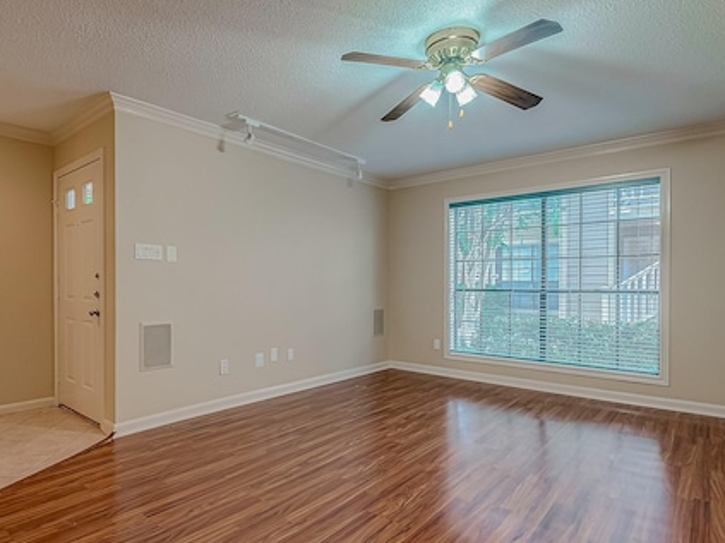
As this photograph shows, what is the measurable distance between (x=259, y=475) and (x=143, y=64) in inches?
104

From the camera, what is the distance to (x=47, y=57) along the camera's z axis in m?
2.60

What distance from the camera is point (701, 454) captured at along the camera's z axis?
3253 millimetres

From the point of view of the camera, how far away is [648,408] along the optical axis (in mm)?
4408

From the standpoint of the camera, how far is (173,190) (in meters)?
3.65

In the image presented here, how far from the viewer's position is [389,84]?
10.6 ft

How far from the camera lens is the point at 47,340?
3.92 m

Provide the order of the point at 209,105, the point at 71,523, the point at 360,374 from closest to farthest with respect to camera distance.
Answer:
the point at 71,523 < the point at 209,105 < the point at 360,374

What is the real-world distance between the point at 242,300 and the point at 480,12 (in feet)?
9.75

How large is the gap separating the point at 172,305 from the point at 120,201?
92cm

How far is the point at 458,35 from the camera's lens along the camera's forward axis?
2.53 meters

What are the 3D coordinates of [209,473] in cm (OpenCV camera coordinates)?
(-94, 123, 264)

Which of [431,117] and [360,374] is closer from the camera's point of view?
[431,117]

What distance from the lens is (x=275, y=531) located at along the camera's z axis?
2.06 m

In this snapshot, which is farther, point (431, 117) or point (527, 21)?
point (431, 117)

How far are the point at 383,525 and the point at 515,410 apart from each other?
2.41 metres

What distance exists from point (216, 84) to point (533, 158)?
137 inches

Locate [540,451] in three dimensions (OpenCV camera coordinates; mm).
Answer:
(1195, 1237, 3219)

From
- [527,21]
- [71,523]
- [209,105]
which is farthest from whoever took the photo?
[209,105]

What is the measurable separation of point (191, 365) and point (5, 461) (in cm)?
141

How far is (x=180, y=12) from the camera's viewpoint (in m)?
2.28

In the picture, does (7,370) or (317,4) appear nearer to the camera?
(317,4)

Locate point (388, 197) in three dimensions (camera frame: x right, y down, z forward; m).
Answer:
(0.31, -0.99, 6.26)
